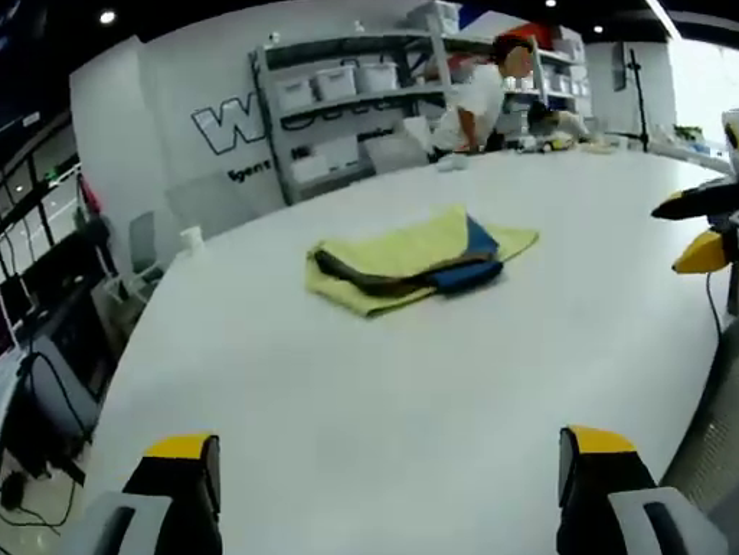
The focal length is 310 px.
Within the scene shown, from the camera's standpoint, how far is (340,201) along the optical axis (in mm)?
962

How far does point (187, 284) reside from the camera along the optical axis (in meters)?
0.618

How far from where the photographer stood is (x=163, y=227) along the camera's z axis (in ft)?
7.073

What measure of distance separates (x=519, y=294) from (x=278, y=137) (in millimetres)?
2079

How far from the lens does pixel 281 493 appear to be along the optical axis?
170 mm

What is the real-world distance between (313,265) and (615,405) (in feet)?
1.492

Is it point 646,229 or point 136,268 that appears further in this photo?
point 136,268

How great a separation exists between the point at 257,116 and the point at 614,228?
270.6 centimetres

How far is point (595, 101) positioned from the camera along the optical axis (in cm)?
316.5

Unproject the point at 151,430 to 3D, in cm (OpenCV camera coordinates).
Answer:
(-24.2, 16.0, 24.0)

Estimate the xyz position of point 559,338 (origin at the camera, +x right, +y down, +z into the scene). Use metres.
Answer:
(0.173, 0.054, 0.237)

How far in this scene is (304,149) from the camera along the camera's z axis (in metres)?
2.555

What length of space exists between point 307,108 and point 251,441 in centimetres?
217.0

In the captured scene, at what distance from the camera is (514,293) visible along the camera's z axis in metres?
0.314

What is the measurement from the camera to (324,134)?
2.584 meters

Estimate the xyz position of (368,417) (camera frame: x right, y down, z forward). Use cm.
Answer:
(-0.2, 10.8, 22.0)

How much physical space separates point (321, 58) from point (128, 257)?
233.3 centimetres

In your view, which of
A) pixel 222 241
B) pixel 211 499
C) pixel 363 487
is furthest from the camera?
pixel 222 241

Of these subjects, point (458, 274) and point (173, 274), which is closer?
point (458, 274)

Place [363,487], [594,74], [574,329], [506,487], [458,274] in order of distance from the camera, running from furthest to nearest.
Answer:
1. [594,74]
2. [458,274]
3. [574,329]
4. [363,487]
5. [506,487]

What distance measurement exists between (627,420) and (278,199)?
277.6 centimetres

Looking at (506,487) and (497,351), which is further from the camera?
(497,351)

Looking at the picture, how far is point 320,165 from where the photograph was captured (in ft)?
7.153
